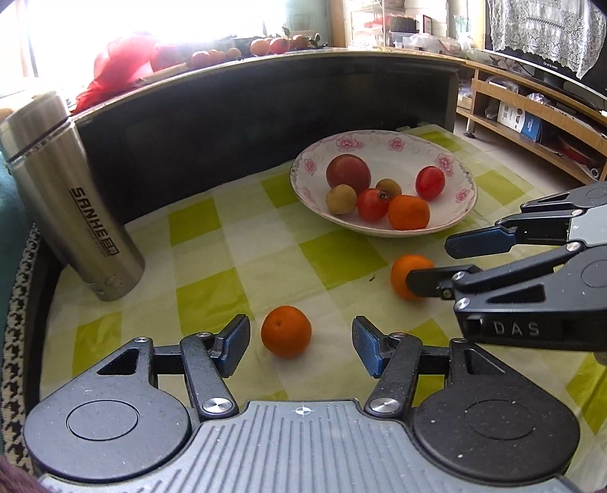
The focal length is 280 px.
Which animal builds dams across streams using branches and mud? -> Beavers build dams from branches and mud.
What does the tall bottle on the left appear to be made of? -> It appears to be made of brushed metal, probably stainless steel.
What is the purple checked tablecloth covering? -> It's green and white, covering the table.
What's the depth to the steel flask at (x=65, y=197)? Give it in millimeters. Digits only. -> 146
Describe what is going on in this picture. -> A gripper with two dark jaws faces a table where a round orange fruit sits between its tips. A second gripper reaches in from the right towards another orange fruit, near a patterned dish of mixed fruit. A bottle stands on the left, and a bright window and some shelving are in the background.
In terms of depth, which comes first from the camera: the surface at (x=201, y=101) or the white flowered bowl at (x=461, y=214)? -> white flowered bowl at (x=461, y=214)
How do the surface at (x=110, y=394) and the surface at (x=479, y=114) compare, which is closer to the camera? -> surface at (x=110, y=394)
